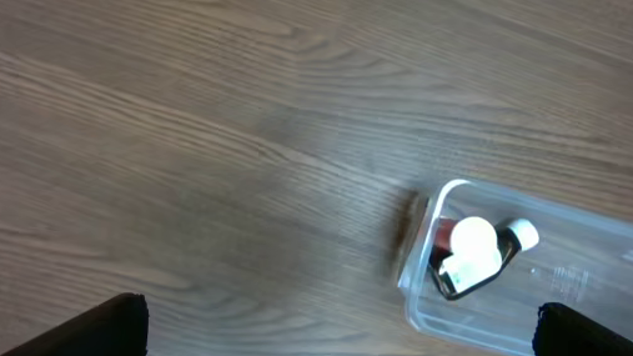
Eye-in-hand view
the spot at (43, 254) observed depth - 16.5 inches
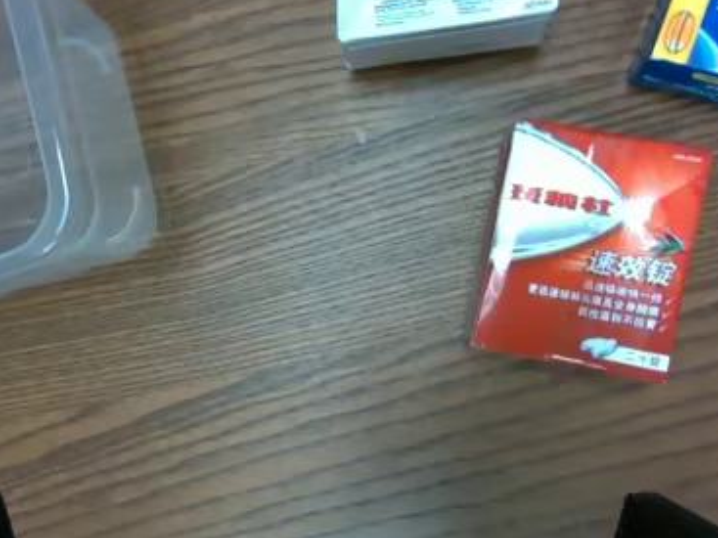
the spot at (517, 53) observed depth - 10.8 inches
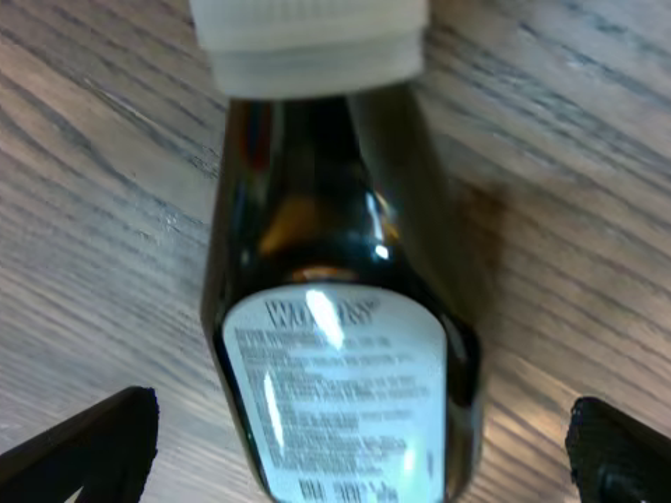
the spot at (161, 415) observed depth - 5.3 inches
